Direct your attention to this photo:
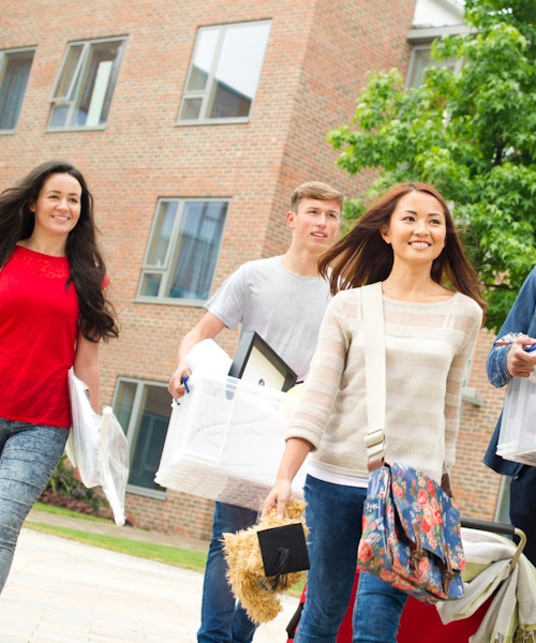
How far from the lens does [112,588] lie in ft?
26.6

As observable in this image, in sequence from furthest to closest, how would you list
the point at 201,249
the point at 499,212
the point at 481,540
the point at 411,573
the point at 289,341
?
the point at 201,249 > the point at 499,212 > the point at 289,341 > the point at 481,540 > the point at 411,573

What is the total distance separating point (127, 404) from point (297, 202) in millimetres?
13878

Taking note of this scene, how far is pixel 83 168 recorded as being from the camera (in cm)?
2052

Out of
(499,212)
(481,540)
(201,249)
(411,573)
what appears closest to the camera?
(411,573)

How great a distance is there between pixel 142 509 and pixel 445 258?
14.5 meters

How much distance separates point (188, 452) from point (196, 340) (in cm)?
103

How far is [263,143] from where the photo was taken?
1797 cm

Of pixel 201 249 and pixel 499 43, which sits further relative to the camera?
pixel 201 249

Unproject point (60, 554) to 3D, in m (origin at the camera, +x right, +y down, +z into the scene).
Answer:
(-1.98, 2.22, 9.98)

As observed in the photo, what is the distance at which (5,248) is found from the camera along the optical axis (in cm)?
477

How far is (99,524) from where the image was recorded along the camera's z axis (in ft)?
53.0

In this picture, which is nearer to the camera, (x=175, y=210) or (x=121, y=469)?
(x=121, y=469)

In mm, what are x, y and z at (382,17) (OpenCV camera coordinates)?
(2118, -5639, 19438)

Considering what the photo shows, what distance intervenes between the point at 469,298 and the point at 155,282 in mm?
15450

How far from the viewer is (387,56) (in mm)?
19516

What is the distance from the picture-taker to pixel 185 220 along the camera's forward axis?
738 inches

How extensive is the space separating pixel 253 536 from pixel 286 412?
87 centimetres

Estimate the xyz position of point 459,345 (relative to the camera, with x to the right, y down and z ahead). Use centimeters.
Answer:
(65, 8, 357)

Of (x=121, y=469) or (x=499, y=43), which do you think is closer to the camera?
(x=121, y=469)

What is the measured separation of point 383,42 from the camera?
19453mm

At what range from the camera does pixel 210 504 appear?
17.1m

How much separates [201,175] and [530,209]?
292 inches
